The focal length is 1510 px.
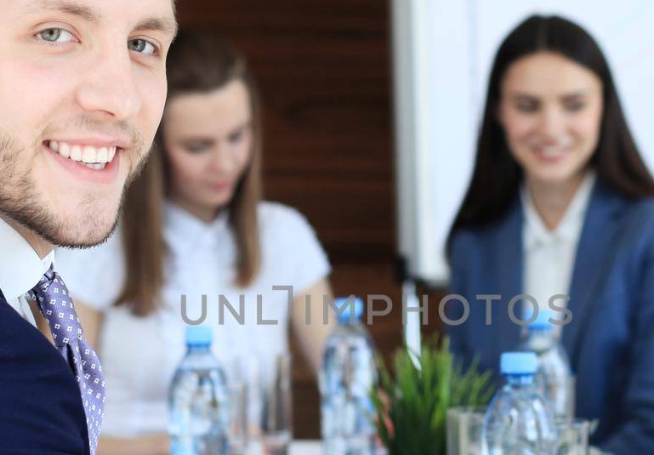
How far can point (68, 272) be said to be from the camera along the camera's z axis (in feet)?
10.5

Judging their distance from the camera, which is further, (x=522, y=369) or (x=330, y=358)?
(x=330, y=358)

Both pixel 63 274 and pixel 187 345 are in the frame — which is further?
pixel 63 274

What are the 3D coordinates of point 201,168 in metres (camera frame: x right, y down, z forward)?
(-0.26, -0.12, 3.21)

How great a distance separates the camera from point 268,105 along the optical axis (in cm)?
397

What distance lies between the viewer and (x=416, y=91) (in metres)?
3.88

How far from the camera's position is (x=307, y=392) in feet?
12.5

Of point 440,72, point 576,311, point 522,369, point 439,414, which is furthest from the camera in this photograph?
point 440,72

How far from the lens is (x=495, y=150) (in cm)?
340

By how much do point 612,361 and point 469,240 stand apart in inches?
20.6

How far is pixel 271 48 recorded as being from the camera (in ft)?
13.0

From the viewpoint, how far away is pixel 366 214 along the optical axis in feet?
13.2

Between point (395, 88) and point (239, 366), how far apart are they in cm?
167

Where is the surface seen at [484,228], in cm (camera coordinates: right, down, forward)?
(36, 0, 341)

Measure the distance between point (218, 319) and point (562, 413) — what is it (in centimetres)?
134

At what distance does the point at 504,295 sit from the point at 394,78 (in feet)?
2.77

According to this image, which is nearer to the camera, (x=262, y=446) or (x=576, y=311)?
(x=262, y=446)

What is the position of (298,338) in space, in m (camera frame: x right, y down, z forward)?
(-0.07, 0.26, 3.47)

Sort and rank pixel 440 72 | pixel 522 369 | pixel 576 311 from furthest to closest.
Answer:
pixel 440 72, pixel 576 311, pixel 522 369

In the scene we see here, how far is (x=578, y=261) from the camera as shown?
10.3 feet

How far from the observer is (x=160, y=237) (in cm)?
321

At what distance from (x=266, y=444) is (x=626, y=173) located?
1235 millimetres

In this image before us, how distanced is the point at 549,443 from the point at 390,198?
2.57m
